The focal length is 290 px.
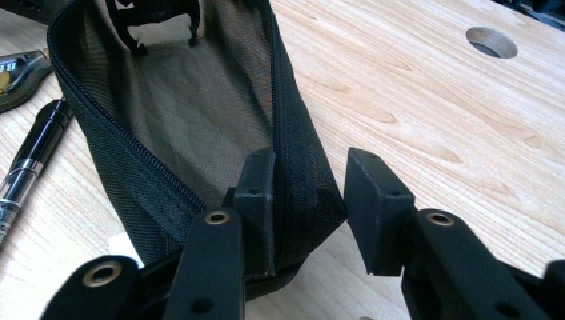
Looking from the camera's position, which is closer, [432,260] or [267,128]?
[432,260]

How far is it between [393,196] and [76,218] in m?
0.155

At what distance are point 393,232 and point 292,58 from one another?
0.629 ft

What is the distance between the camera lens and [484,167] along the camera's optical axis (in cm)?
19.6

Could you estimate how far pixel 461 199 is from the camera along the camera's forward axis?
7.08 inches

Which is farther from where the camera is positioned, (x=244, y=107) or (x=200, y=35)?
(x=200, y=35)

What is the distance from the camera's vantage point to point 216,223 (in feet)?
0.224

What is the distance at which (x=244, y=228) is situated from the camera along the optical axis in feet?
0.235

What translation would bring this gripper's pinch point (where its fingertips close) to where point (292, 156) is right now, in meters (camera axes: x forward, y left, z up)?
(-0.028, 0.006, 0.007)

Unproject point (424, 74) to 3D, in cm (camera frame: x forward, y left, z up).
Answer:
(24.4, -12.0, 7.2)

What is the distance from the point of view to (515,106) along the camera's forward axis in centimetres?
23.5

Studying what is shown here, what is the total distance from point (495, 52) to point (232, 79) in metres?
0.268

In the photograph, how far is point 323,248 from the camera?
153mm

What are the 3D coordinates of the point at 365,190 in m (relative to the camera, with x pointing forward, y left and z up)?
(0.084, -0.024, -0.009)

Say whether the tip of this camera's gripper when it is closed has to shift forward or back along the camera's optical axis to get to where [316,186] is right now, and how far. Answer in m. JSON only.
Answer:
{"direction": "back", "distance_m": 0.026}

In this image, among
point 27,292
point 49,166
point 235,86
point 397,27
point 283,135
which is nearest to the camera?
point 283,135

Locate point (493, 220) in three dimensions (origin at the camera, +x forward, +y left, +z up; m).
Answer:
(0.174, -0.128, -0.037)

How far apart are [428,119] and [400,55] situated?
0.074m

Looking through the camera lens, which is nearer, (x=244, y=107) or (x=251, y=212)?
(x=251, y=212)

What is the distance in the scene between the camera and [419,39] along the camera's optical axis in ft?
0.892

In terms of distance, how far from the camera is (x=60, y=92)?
0.192 m

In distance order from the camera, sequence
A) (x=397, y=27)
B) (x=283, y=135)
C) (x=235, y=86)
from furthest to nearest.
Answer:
(x=397, y=27)
(x=235, y=86)
(x=283, y=135)

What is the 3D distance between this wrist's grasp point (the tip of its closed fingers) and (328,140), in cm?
8.6

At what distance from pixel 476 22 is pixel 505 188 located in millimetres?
207

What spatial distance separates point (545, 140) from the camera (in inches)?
8.52

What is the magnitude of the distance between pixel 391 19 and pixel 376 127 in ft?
0.485

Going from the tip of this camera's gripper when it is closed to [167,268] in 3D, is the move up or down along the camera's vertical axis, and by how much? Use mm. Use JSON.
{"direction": "down", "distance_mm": 18}
